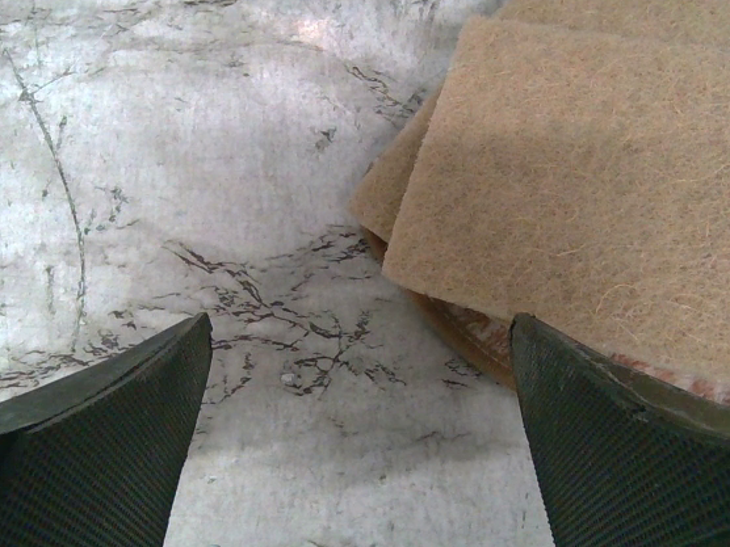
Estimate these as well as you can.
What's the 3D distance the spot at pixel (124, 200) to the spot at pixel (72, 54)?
7.0cm
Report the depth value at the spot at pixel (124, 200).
19.1cm
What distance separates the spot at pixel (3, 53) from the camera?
20.5cm
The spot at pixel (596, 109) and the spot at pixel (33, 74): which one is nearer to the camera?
the spot at pixel (596, 109)
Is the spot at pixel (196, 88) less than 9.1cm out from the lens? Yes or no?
no
